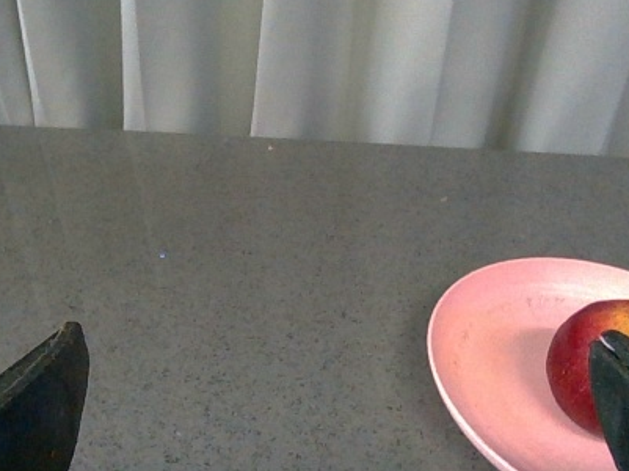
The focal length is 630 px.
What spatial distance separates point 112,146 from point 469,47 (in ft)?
1.347

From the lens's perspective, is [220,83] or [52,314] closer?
[52,314]

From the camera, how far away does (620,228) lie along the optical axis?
0.593 meters

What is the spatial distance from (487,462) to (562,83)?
0.452 meters

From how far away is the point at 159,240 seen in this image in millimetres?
547

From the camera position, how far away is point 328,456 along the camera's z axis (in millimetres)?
367

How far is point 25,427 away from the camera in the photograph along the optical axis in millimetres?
79

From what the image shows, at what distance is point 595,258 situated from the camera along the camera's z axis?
1.798 ft

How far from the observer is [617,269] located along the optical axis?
1.613 ft

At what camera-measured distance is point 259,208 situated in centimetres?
60.1

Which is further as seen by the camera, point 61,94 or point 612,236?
point 61,94

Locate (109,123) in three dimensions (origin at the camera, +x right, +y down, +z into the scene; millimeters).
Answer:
(-253, -138, 752)

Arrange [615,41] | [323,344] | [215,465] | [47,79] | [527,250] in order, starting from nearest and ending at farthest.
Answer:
[215,465] < [323,344] < [527,250] < [615,41] < [47,79]

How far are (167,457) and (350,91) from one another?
47.7 cm

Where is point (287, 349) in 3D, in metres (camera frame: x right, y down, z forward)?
(-0.019, 0.079, 0.438)

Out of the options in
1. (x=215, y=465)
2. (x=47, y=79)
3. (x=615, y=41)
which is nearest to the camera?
(x=215, y=465)

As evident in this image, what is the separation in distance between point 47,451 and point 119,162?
2.056 feet

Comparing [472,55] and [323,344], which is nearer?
[323,344]

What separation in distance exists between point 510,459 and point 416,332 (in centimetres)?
11.8

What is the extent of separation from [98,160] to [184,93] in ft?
0.408

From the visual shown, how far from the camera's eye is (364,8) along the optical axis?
66.1 cm

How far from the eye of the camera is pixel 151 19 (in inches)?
25.28

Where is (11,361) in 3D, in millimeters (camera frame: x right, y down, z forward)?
(-207, 86, 417)
